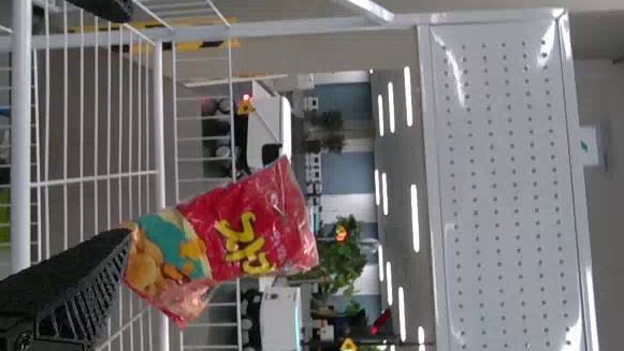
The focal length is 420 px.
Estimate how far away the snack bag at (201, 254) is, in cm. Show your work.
Real size ≈ 19.5 cm
Edges: (129, 285), (306, 211)
Apparent size = √((306 - 129)² + (285 - 211)²) = 192 px
Distance from the camera = focal length · real size / apparent size = 420 · 19.5 / 192 = 42.7 cm
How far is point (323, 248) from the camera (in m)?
8.75
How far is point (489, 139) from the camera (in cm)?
52.3
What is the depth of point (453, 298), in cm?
51.2
